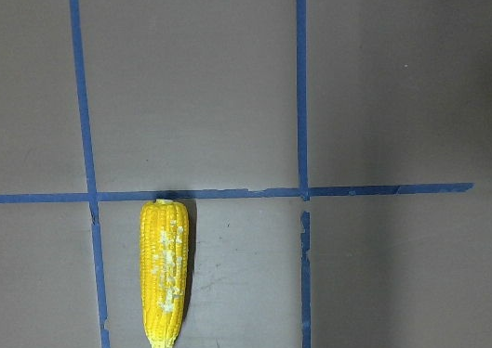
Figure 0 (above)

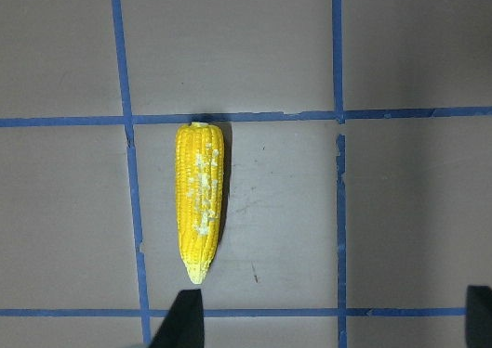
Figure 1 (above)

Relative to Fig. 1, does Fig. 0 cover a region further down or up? up
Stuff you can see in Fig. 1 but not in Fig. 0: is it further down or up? down
